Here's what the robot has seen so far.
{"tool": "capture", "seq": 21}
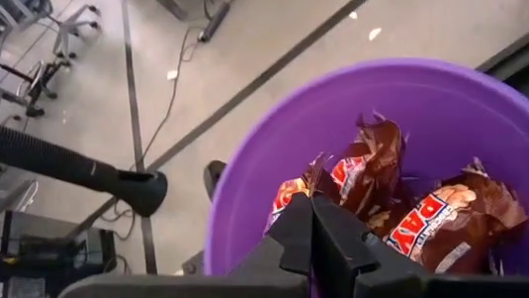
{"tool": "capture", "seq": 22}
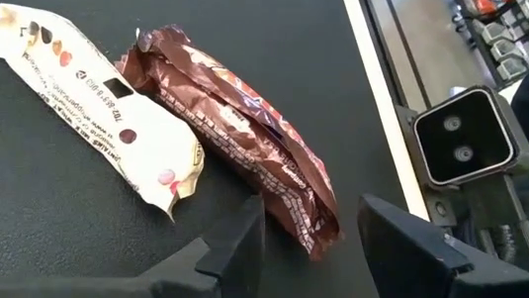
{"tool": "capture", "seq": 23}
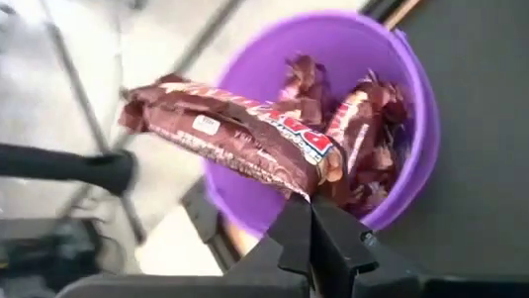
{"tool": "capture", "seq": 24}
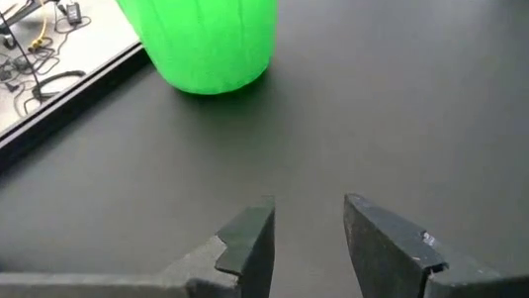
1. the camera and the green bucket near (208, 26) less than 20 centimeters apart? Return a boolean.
false
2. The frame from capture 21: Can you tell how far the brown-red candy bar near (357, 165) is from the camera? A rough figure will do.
Somewhere near 13 centimeters.
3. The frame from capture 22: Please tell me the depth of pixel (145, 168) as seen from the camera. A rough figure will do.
Roughly 9 centimeters.
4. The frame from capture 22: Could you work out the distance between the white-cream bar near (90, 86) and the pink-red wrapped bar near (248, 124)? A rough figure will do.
I get 5 centimeters.
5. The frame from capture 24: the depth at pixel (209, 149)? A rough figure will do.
I'd say 27 centimeters.
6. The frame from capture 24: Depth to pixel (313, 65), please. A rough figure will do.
Roughly 33 centimeters from the viewpoint.
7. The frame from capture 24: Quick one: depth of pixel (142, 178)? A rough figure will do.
The camera is 25 centimeters from pixel (142, 178).
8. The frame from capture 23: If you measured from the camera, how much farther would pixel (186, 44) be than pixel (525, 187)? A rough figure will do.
by 153 centimeters
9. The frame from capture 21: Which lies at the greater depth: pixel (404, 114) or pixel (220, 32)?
The farther one is pixel (220, 32).
